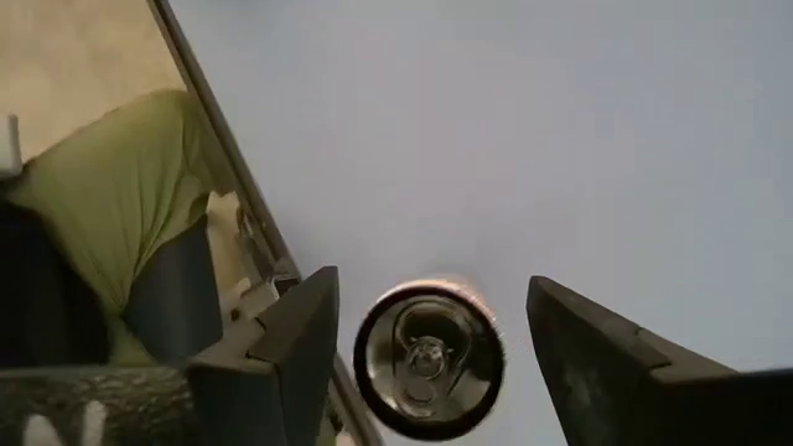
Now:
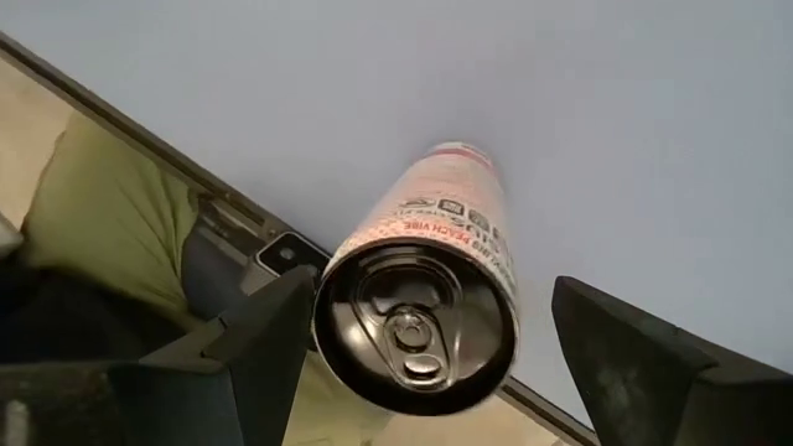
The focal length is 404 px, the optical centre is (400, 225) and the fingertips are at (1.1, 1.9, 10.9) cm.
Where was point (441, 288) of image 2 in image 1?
[460, 339]
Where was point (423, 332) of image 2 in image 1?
[434, 365]
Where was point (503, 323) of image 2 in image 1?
[494, 378]
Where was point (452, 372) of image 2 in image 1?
[444, 405]
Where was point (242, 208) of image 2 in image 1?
[268, 240]
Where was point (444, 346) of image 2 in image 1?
[446, 381]
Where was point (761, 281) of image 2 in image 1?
out of view
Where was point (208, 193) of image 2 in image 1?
[250, 215]
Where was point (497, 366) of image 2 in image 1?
[478, 409]
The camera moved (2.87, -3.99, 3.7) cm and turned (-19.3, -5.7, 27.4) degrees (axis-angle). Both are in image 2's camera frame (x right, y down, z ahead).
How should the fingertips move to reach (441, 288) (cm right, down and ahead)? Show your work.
Match in image 1: (460, 339)
Lens distortion: small
Corrected for the turn = (460, 339) rotated by (19.3, 5.7, -27.4) degrees = (513, 156)
Parallax in y = 156 - 288 = -132 px
Pixels from centre = 156 - 225 = -69 px
Depth = (focal length * move down - pixels from centre * move ahead) / parallax = (404 * (-3.99) - (-69) * 3.7) / (-132) = (-1611.96 - (-255.3)) / (-132) = -1356.66 / (-132) = 10.3 cm
Right of the camera = (x - centre x) * depth / focal length = (441 - 400) * 10.3 / 404 = 1.0 cm
Down from the camera = (y - centre y) * depth / focal length = (288 - 225) * 10.3 / 404 = 1.6 cm
Offset = (right, down, depth) - fingertips = (1.0, 1.6, 10.3) - (1.1, 1.9, 10.9) = (-0.1, -0.3, -0.6) cm
Between the fingers? yes
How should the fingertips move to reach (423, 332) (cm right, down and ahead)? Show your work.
Match in image 1: (434, 365)
Lens distortion: small
Corrected for the turn = (434, 365) rotated by (19.3, 5.7, -27.4) degrees = (499, 190)
Parallax in y = 190 - 332 = -142 px
Pixels from centre = 190 - 225 = -35 px
Depth = (focal length * move down - pixels from centre * move ahead) / parallax = (404 * (-3.99) - (-35) * 3.7) / (-142) = (-1611.96 - (-129.5)) / (-142) = -1482.46 / (-142) = 10.4 cm
Right of the camera = (x - centre x) * depth / focal length = (423 - 400) * 10.4 / 404 = 0.6 cm
Down from the camera = (y - centre y) * depth / focal length = (332 - 225) * 10.4 / 404 = 2.8 cm
Offset = (right, down, depth) - fingertips = (0.6, 2.8, 10.4) - (1.1, 1.9, 10.9) = (-0.5, 0.9, -0.5) cm
Between the fingers? yes
